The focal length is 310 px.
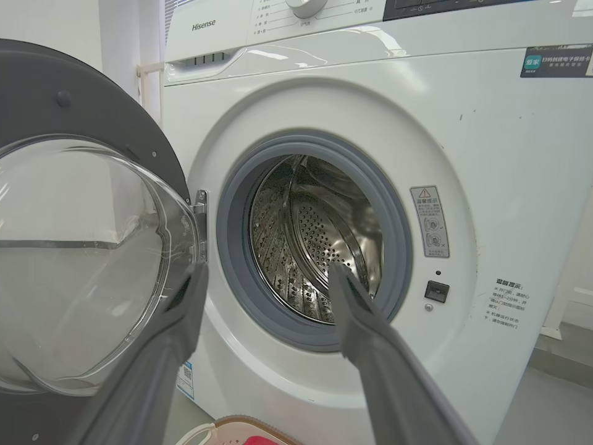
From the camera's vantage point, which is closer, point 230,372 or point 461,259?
point 461,259

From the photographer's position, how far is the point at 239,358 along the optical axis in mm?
539

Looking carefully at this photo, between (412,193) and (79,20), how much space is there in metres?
1.707

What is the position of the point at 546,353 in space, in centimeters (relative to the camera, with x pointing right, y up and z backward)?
(78.6, -41.2, -103.6)

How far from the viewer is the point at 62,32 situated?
1224 mm

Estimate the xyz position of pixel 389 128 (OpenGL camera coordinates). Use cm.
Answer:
(10.1, 10.5, -35.3)

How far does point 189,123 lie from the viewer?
19.66 inches

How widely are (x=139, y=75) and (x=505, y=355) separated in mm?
1768

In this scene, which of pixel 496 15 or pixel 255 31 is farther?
pixel 255 31

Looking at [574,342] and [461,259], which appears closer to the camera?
[461,259]

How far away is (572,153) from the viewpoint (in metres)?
0.272

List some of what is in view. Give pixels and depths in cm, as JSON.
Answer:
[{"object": "drum", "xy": [320, 234], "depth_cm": 76.1}]

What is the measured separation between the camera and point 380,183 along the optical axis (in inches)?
14.61

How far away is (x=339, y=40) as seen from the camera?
1.156 feet

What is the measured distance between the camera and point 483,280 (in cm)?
32.2

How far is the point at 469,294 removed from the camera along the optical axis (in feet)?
1.113

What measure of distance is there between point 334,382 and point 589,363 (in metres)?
1.046

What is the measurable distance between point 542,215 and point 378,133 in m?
0.171
